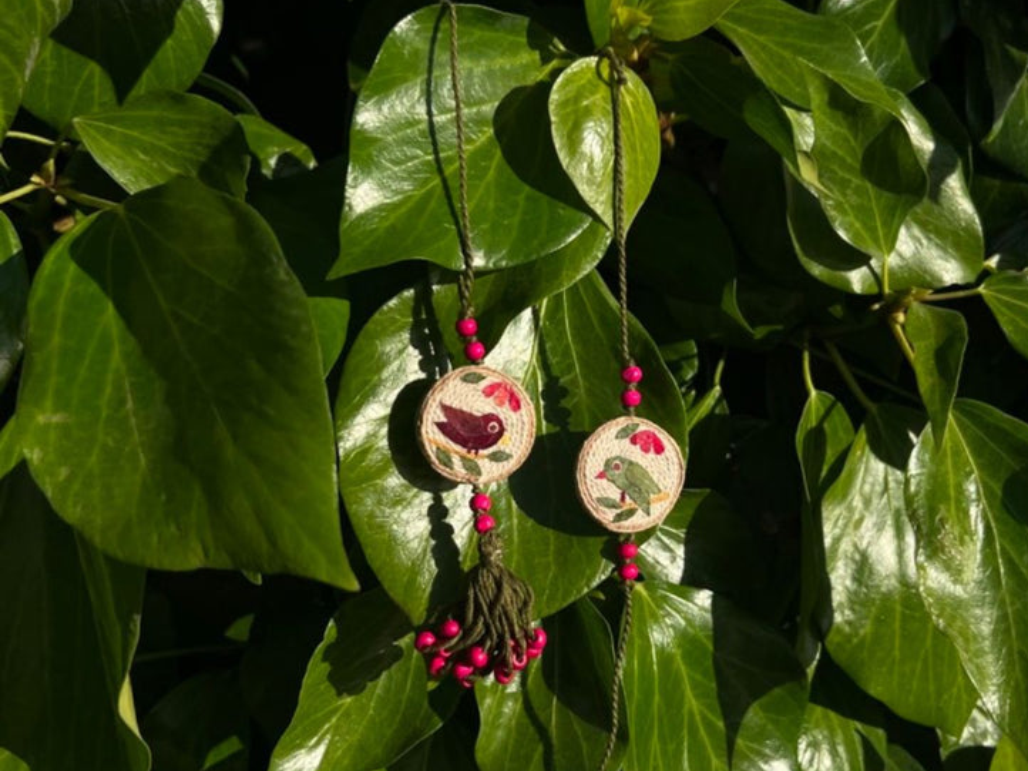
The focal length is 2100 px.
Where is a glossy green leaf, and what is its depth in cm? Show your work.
Location: (182, 392)
Edges: (114, 210), (248, 569)
Size in the image = √((248 − 114)² + (569 − 210)²) = 383 px
True size ≈ 10.5 cm
Depth = focal length × true size / size in the image = 2100 × 10.5 / 383 = 57.6 cm
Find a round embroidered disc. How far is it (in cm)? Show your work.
Location: (476, 425)
Edges: (459, 482), (493, 369)
Size in the image = √((493 − 459)² + (482 − 369)²) = 118 px
True size ≈ 3.6 cm
Depth = focal length × true size / size in the image = 2100 × 3.6 / 118 = 64.1 cm
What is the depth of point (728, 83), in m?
0.665
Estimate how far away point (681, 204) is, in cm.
73.0
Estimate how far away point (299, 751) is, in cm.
67.9
